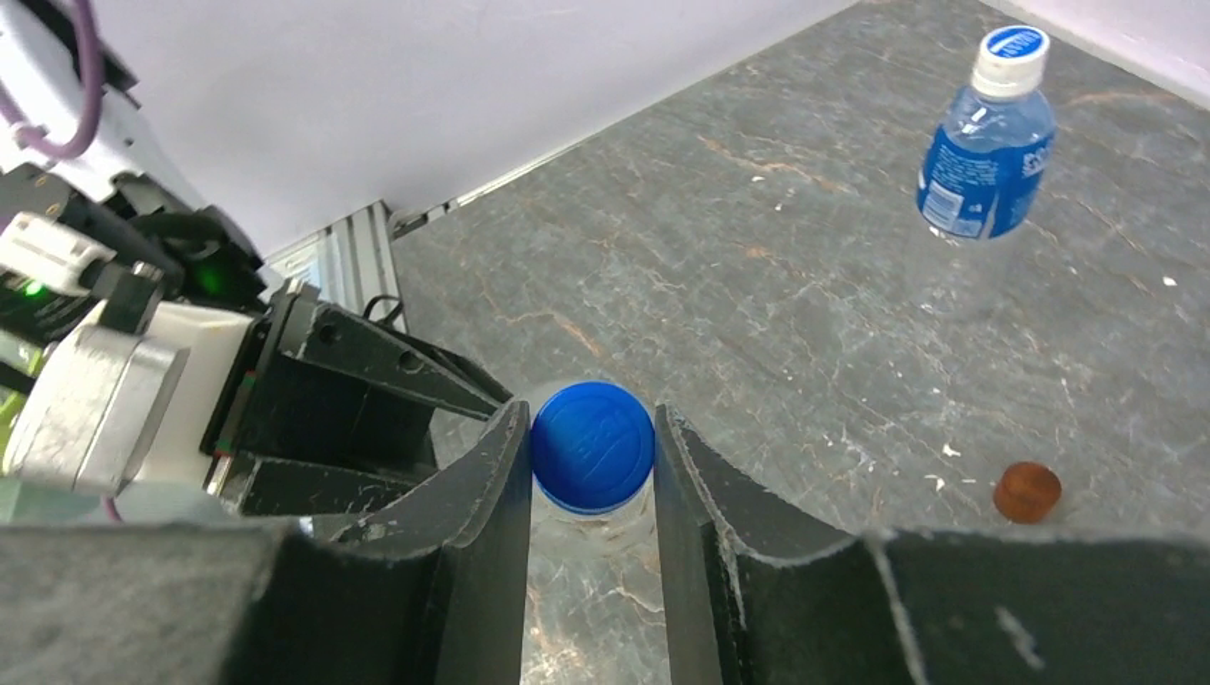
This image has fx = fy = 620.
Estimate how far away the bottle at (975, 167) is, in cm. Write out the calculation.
Real span ~ 6.3 cm
Edge pixels: (928, 151), (1036, 188)
Span in the image = sqrt((1036 - 928)**2 + (188 - 151)**2) = 114 px
Depth = focal length * real span / span in the image = 620 * 6.3 / 114 = 34.3 cm
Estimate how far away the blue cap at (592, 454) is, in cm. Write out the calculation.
Real span ~ 2.8 cm
Edge pixels: (592, 381), (592, 513)
Span in the image = 513 - 381 = 132 px
Depth = focal length * real span / span in the image = 620 * 2.8 / 132 = 13.2 cm
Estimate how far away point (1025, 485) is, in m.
0.36
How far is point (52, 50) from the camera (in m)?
0.37
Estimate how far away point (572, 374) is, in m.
0.54
